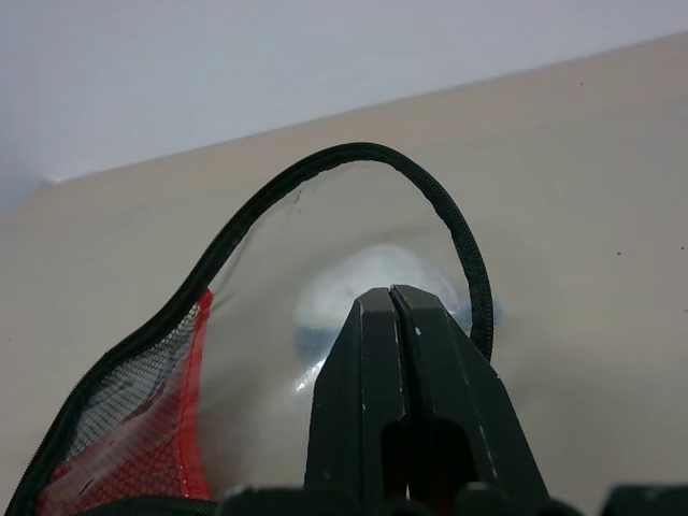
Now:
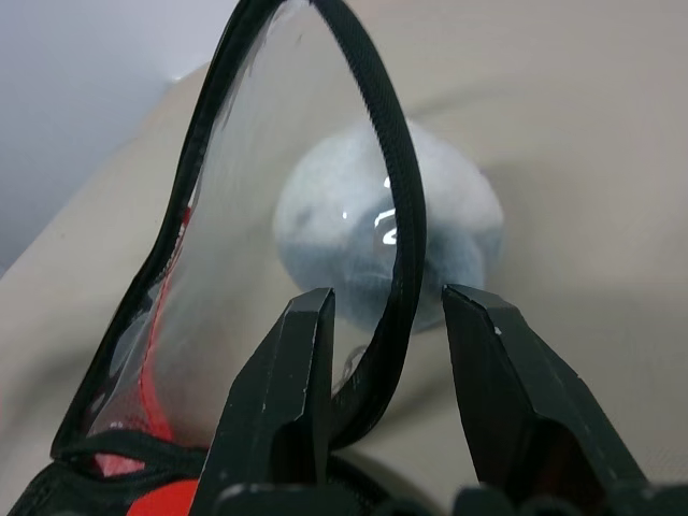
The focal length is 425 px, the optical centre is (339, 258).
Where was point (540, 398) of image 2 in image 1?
on the gripper
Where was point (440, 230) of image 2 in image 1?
hidden
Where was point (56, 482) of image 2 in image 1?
out of view
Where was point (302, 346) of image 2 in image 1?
on the gripper
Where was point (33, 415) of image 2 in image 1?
out of view
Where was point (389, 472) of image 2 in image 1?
out of view
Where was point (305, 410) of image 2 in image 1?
on the gripper
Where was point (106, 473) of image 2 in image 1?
out of view
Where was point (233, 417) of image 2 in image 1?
on the gripper
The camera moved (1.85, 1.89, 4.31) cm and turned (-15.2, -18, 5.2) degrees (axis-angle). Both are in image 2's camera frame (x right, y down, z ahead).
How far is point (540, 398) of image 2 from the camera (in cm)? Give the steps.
In image 1: it moves with the camera, so can't triangulate
Depth by eye ≈ 6.2 cm
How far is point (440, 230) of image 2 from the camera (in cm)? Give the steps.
In image 1: hidden, so can't triangulate
Depth by eye ≈ 11.4 cm
